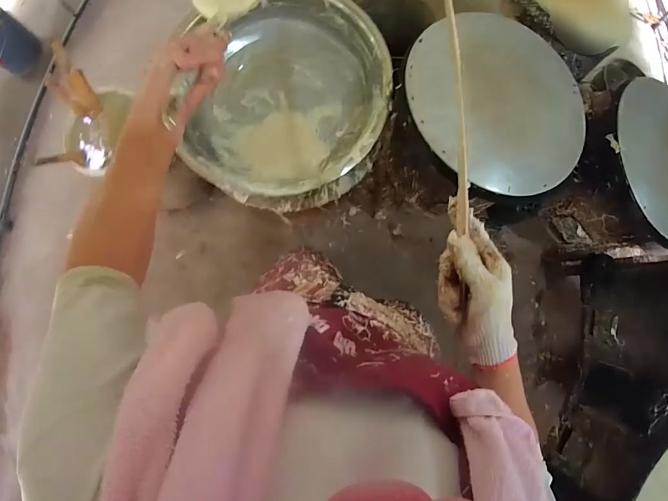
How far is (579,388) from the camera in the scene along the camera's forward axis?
1117 mm

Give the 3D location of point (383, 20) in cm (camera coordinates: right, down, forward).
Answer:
(19.7, -80.6, 122.6)

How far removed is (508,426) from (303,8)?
95.4 centimetres

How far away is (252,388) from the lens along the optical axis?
0.22 metres

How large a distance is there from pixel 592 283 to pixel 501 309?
3.288 feet

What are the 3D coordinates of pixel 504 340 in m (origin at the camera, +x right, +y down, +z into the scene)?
(0.185, 0.098, 0.393)

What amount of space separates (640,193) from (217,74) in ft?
2.74

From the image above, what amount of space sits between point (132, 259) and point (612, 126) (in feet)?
3.05

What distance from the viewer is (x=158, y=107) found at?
1.101ft

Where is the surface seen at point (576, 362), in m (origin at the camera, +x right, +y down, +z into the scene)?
(0.864, 0.400, 1.174)

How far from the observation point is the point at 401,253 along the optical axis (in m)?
1.48

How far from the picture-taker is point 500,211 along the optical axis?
1100 mm

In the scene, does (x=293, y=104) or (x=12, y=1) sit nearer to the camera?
(x=293, y=104)

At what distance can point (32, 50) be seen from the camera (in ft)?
4.82

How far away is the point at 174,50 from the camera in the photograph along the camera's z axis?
337 mm

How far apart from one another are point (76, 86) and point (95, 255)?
0.80 meters

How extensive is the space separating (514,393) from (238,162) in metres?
0.76

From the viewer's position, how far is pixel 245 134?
909mm

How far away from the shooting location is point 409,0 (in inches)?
41.69
